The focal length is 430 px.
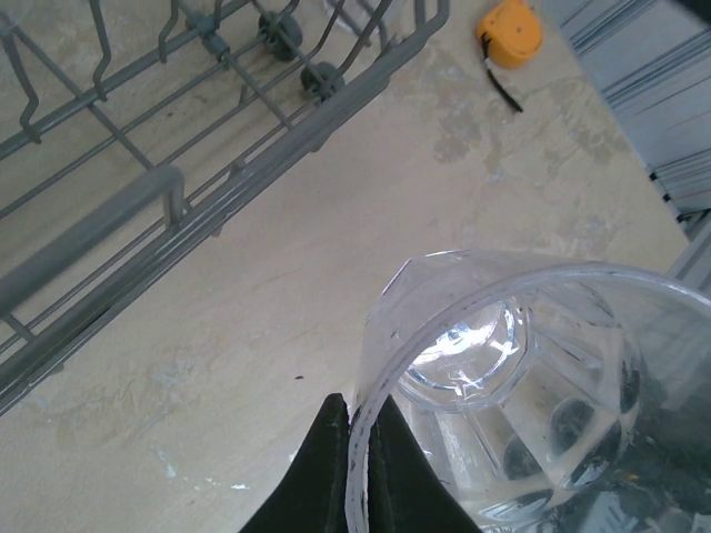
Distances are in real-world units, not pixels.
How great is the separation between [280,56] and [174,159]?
109 millimetres

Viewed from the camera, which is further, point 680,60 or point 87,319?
point 680,60

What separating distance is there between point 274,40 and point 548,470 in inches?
11.93

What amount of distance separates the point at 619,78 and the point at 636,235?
0.20 meters

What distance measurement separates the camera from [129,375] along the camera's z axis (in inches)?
10.60

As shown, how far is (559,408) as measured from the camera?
0.14m

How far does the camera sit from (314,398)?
1.006 ft

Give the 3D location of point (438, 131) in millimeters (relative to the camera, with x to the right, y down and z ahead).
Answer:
(76, -116, 379)

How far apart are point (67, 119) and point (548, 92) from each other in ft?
1.37

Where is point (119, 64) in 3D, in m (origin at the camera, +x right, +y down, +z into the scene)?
(-0.160, -0.137, 0.295)

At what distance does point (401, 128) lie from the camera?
36.6 cm

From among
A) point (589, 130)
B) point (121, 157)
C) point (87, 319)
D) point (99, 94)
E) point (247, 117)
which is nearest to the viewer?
point (87, 319)

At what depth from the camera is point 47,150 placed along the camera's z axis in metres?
0.27

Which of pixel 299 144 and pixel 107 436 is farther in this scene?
pixel 107 436

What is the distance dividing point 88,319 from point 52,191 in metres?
0.18

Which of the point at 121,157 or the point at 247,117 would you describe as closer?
the point at 121,157

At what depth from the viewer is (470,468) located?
0.14 m

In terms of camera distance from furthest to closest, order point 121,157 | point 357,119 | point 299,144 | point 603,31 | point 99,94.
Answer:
point 603,31 > point 357,119 > point 121,157 > point 99,94 > point 299,144

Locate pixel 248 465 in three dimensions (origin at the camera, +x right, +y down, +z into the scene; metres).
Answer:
(-0.068, 0.134, 0.285)

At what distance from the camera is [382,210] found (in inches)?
13.71

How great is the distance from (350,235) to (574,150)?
0.26 meters

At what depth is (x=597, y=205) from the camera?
433 mm

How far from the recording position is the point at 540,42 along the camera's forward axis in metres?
0.41
